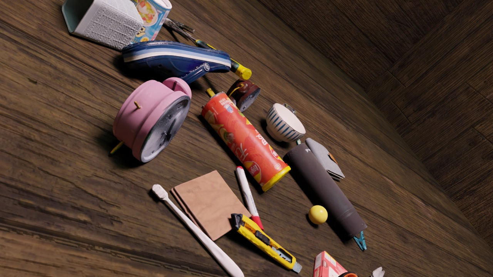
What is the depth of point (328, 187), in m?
0.815
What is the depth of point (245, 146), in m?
0.690
